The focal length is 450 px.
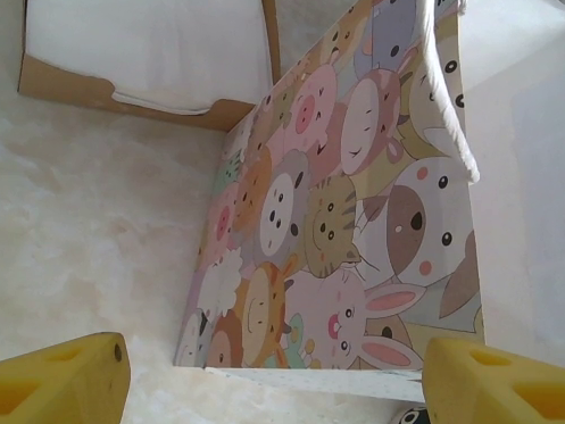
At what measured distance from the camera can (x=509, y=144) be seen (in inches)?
9.69

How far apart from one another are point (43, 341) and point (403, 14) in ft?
0.99

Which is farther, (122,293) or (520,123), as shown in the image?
(122,293)

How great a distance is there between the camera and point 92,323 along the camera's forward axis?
323mm

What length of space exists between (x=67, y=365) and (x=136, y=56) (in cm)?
31.9

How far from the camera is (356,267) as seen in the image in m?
0.18

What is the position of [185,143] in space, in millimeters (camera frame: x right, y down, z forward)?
(-87, -62, 399)

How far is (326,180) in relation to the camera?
0.721 feet

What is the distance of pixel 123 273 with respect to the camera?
1.124 feet

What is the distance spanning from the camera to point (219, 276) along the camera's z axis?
32.2 centimetres

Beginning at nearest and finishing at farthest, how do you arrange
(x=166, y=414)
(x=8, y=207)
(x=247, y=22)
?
1. (x=8, y=207)
2. (x=166, y=414)
3. (x=247, y=22)

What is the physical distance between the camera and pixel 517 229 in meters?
0.24

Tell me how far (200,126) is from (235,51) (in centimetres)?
7.5

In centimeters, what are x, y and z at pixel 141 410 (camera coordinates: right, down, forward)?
(-10.2, 14.4, 32.5)

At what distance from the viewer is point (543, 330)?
0.22 metres

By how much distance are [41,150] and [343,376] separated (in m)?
0.28

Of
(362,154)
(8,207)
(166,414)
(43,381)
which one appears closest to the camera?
(43,381)

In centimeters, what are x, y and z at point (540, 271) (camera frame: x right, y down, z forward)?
(13.1, 3.0, 23.0)

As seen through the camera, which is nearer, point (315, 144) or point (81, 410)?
point (81, 410)

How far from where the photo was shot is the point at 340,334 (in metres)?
0.18

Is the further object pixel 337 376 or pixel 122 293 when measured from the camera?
pixel 122 293

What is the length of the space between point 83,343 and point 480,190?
22.8cm

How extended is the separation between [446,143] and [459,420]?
104mm
